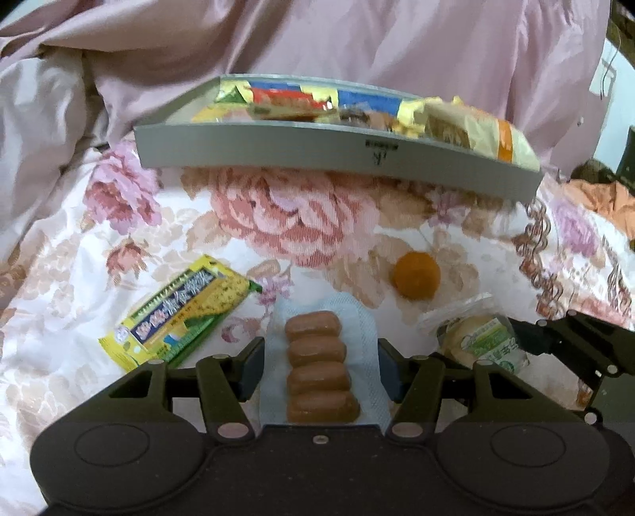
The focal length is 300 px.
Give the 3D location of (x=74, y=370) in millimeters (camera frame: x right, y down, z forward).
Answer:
(-152, 60, 129)

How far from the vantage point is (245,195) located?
0.24 metres

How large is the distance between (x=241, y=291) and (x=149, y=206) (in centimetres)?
13.8

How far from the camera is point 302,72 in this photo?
1.412ft

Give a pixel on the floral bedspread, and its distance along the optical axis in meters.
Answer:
[277,222], 0.247 meters

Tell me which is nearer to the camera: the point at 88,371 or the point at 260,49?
the point at 88,371

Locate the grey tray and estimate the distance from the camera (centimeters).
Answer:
[318, 153], 19.2 centimeters

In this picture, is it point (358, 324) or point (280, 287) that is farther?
point (280, 287)

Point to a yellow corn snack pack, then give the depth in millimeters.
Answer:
[178, 313], 173 millimeters

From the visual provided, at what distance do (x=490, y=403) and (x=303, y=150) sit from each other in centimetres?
18.1

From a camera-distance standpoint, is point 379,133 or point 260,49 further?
point 260,49

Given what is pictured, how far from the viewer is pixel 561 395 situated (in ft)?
0.55

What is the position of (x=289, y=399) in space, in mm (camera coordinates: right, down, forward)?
(-14, 58, 128)

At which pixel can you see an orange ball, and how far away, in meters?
(415,274), 0.212 meters

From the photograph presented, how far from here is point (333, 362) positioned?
0.14 metres

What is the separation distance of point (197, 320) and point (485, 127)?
0.26 meters

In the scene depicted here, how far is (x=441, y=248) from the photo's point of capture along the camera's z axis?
256 millimetres

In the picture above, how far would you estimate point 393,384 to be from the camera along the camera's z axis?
104mm

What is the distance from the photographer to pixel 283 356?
0.14 meters

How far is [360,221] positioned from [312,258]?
0.06 m

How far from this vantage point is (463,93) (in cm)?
46.9
